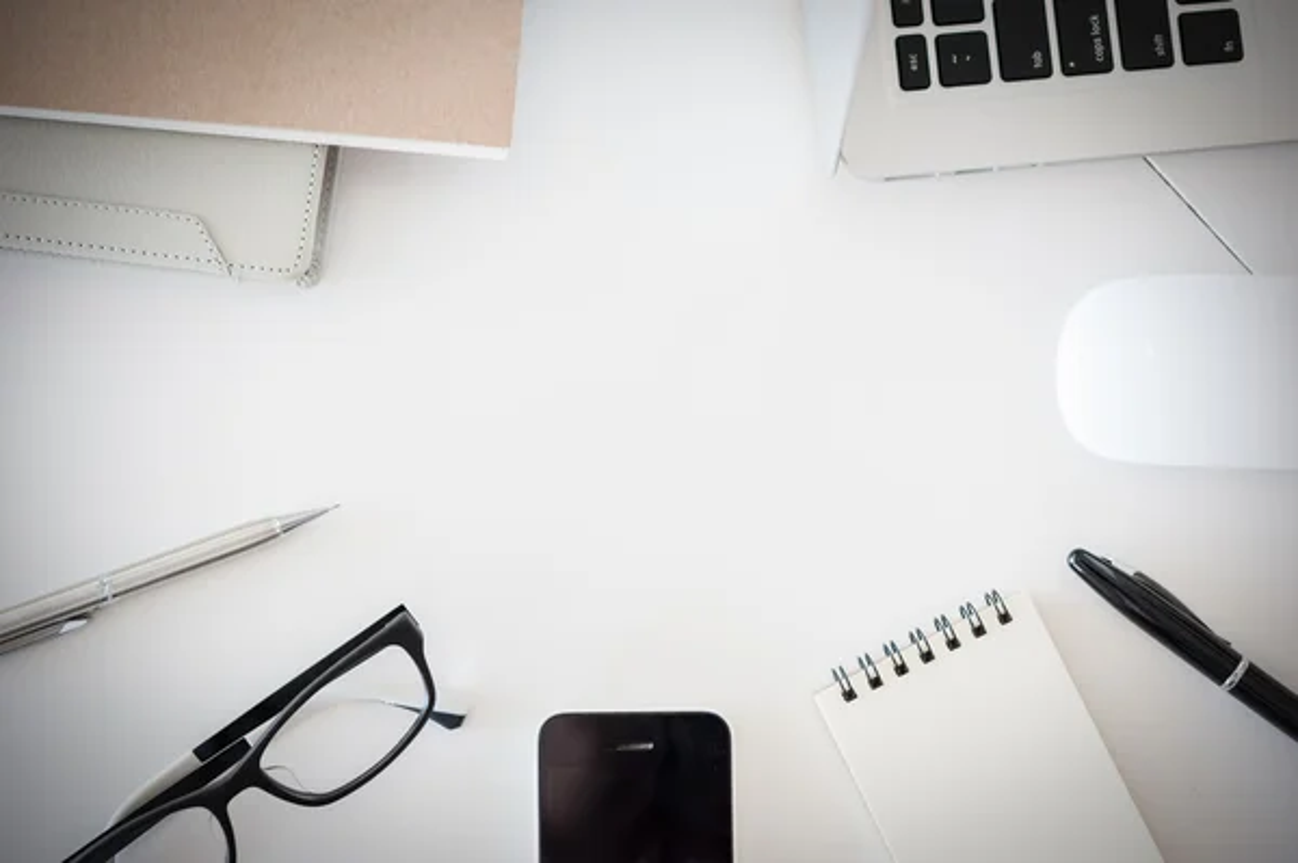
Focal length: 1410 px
Would the wireless mouse @ [1184, 370] go between two walls 20 mm apart?

no

Guess the length of the notebook spiral binding @ [922, 645]. (Unit: millimeters)

57

Tell me the distance between the camera and the notebook spiral binding @ [922, 645]. (Unit: millimeters)

433

How far is the wireless mouse @ [1184, 370] from me, looking through this camera? (Unit: millimeters)

417

